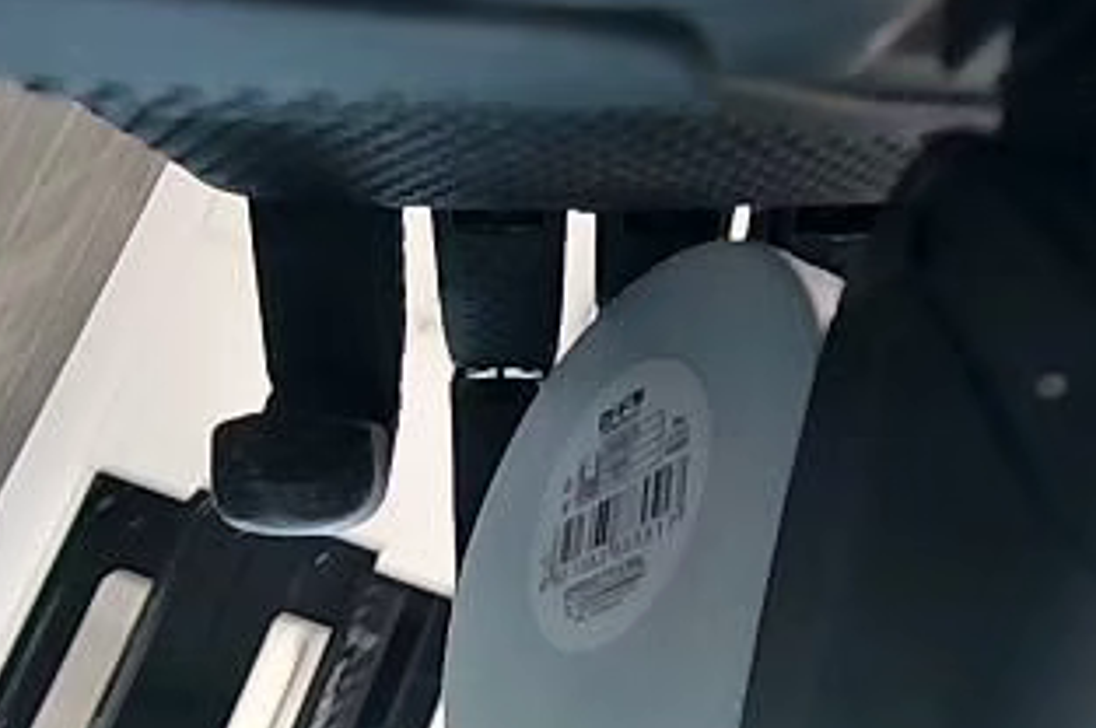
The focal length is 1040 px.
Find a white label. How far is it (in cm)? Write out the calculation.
Position in the image: (625, 498)
Edge pixels: (573, 649), (668, 363)
Apparent span = √((668 - 573)² + (649 - 363)²) = 301 px
True span ≈ 2.9 cm
Distance = focal length × true span / apparent span = 1040 × 2.9 / 301 = 10.0 cm
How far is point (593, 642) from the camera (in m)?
0.096
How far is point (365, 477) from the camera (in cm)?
14.0
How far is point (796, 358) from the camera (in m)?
0.084
